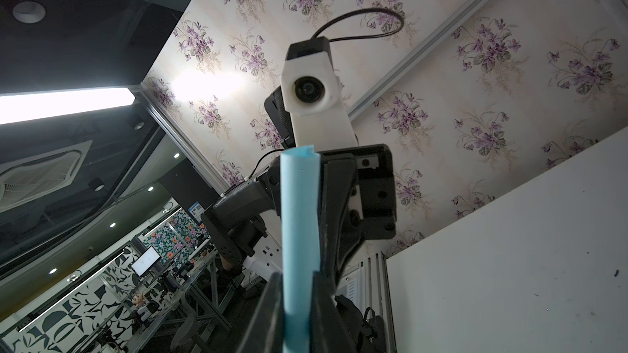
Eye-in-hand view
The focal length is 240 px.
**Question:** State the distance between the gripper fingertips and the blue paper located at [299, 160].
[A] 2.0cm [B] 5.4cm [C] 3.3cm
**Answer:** [B]

